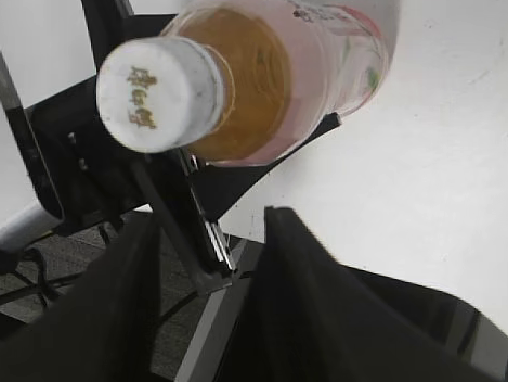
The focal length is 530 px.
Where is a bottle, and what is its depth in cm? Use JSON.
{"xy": [242, 76], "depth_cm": 14.3}
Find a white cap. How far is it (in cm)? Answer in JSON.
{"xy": [160, 86], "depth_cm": 12.2}
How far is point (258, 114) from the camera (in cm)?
14.7
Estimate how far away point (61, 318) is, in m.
0.077
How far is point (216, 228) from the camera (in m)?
0.239
